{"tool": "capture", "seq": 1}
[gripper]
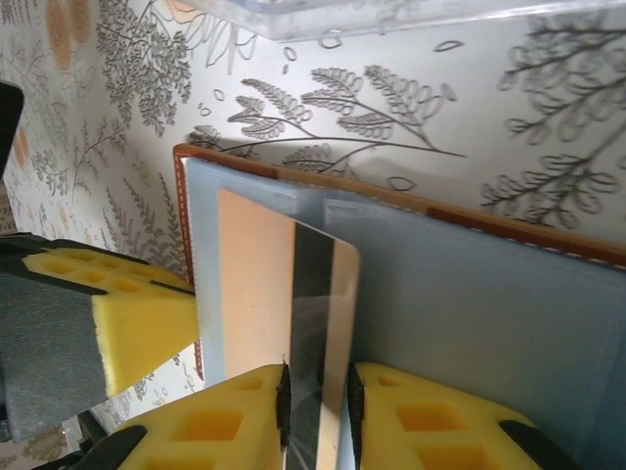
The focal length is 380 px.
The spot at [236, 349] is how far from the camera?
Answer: around 0.129 metres
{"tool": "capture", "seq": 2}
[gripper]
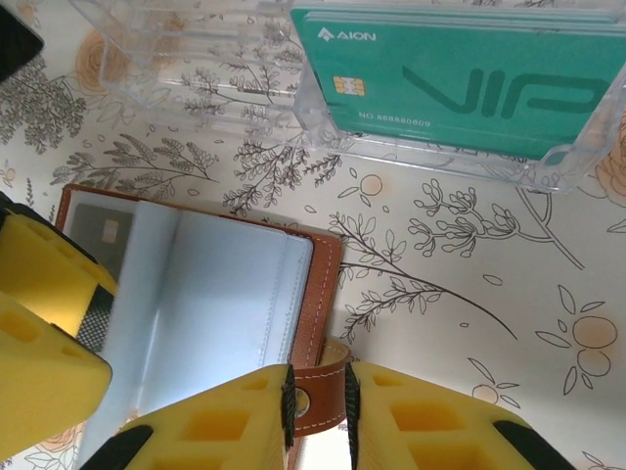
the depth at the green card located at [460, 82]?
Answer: around 0.115 metres
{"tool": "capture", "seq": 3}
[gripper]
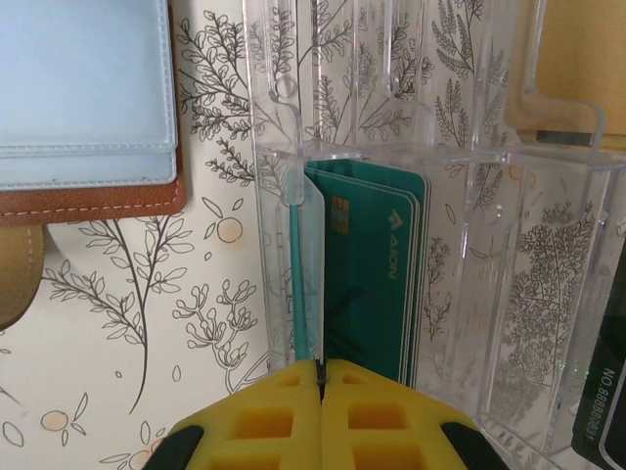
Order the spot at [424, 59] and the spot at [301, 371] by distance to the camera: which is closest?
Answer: the spot at [301, 371]
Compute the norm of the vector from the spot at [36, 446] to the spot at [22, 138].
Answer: around 0.106 metres
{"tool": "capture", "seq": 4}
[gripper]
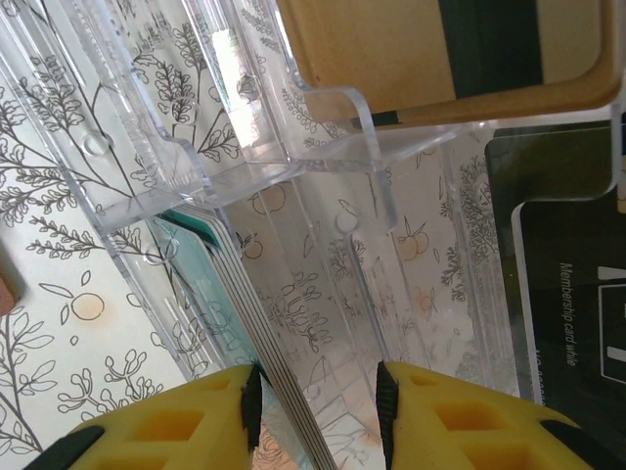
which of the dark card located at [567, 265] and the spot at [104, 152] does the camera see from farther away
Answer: the spot at [104, 152]
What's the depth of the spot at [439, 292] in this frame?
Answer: around 0.179 metres
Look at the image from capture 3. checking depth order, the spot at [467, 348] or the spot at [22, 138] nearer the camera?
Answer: the spot at [22, 138]
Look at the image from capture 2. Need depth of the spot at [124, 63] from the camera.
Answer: around 0.208 metres
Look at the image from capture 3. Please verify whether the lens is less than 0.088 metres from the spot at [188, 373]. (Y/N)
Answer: N
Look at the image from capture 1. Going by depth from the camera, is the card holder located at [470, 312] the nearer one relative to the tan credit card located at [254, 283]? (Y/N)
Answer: Y
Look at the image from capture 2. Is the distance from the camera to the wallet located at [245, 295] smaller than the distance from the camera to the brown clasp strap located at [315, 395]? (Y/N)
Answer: N
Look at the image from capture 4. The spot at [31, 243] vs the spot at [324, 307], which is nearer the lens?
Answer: the spot at [31, 243]
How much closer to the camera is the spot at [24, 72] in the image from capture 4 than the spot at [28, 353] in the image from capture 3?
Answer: 0.023 metres
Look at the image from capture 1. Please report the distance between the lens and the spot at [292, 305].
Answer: around 0.100 metres
